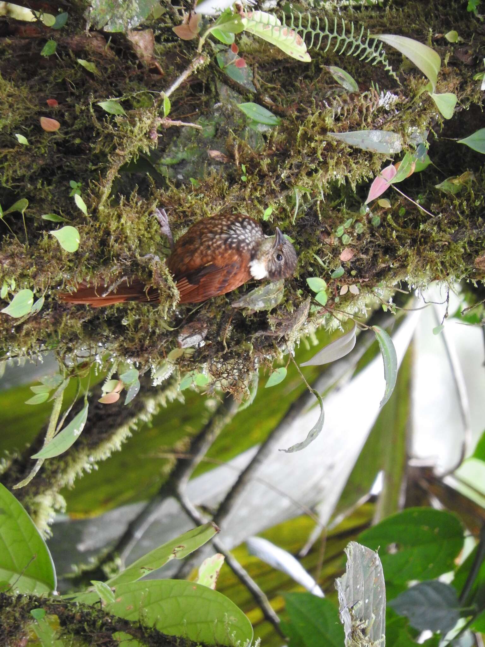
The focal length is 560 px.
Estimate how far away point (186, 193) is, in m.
0.383
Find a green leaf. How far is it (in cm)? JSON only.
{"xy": [165, 554], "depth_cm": 41.4}
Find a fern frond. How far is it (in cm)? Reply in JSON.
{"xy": [338, 39], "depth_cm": 38.2}
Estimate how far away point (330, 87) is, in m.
0.396
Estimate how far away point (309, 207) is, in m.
0.409
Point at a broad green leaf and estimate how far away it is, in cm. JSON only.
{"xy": [178, 609], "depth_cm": 40.6}
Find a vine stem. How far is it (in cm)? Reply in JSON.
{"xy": [46, 440], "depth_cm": 38.9}
